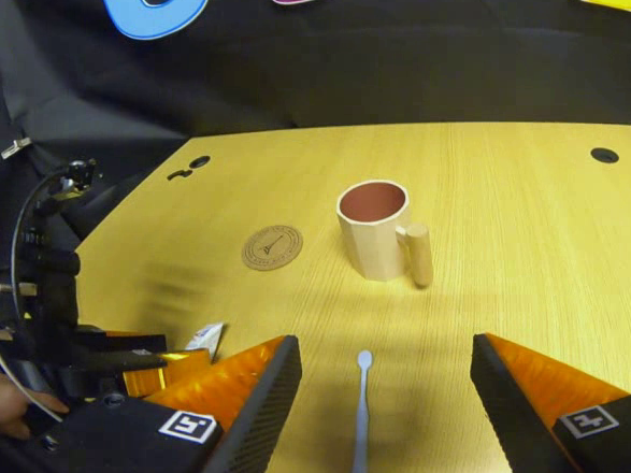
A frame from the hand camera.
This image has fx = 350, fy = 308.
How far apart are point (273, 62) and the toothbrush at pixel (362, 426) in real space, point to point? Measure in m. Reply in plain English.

Measured point to point, point (273, 62) and the toothbrush at pixel (362, 426) are 0.656m apart.

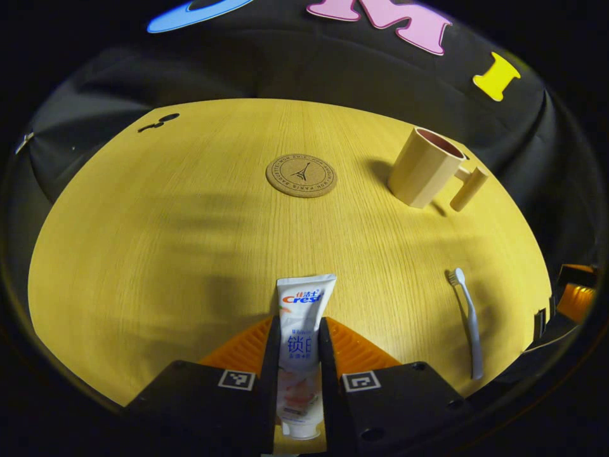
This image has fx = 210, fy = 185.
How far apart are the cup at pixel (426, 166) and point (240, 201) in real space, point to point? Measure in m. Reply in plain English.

Measured point to point, the cup at pixel (426, 166) and point (240, 201) are 0.221m apart.

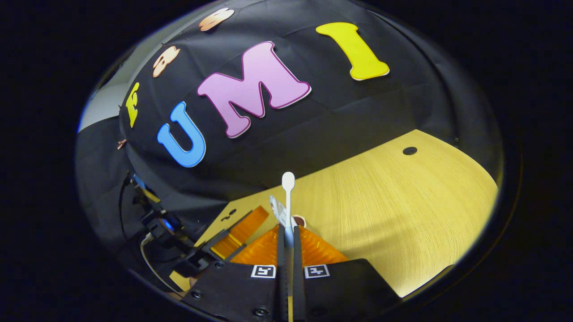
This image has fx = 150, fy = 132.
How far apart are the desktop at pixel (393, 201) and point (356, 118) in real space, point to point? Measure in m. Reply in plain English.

Measured point to point, the desktop at pixel (393, 201) and point (356, 118) are 0.331m apart.

